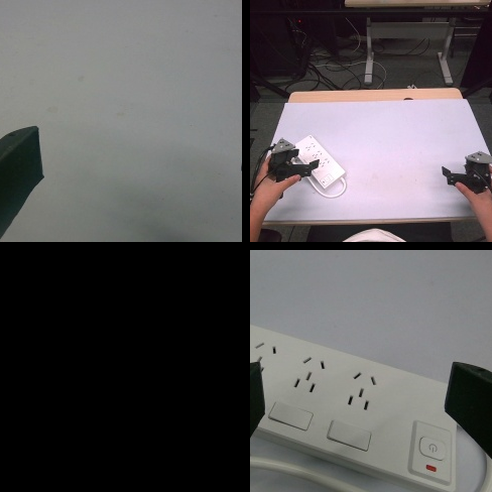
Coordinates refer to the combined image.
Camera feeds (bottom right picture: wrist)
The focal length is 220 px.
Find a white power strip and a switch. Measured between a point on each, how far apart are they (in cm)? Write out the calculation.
White power strip: pixel (329, 401), depth ≈ 16.7 cm
Switch: pixel (431, 448), depth ≈ 15.2 cm
Gap across the image ≈ 7.8 cm
Depth gap = 16.7 - 15.2 = 1.5 cm
Distance = √(gap across the image² + depth gap²) = √(7.8² + 1.5²) = 7.9 cm
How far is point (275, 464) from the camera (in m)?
0.143
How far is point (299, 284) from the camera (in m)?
0.275
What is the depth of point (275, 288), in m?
0.267
